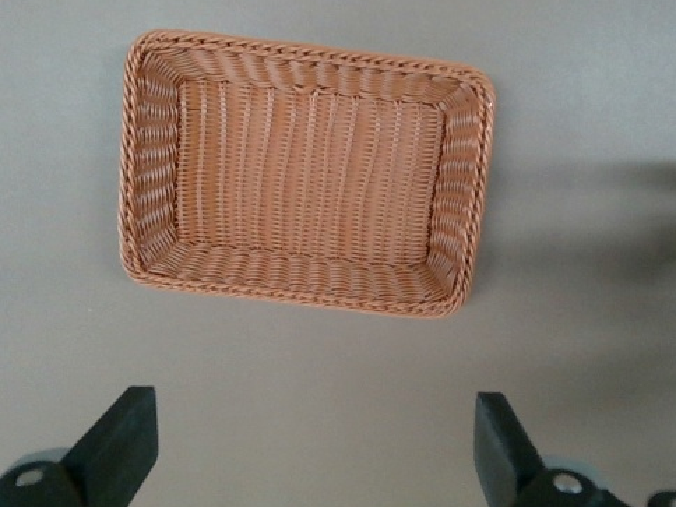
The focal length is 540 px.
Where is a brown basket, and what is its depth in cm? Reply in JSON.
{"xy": [307, 175], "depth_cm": 56.8}
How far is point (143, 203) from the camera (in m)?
0.532
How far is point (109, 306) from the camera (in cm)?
59.3
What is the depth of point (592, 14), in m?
0.545
